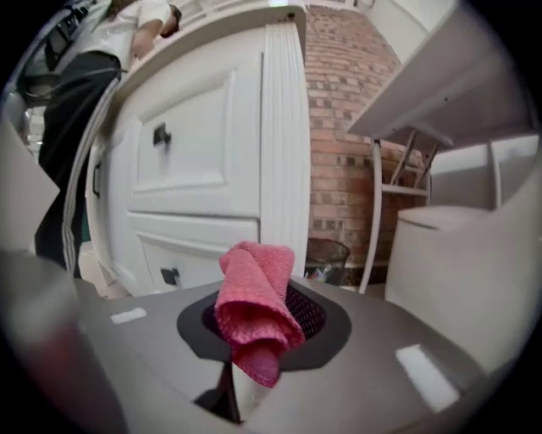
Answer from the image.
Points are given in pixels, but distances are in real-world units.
distance from pixel (222, 136) to pixel (314, 317) is roughly 8 inches
The scene depth at pixel (198, 208) is 6 inches.
The distance from the camera to pixel (222, 231) is 6 inches.
Comparing how far pixel (277, 132) and pixel (308, 320) are from the camera, the farther is pixel (277, 132).
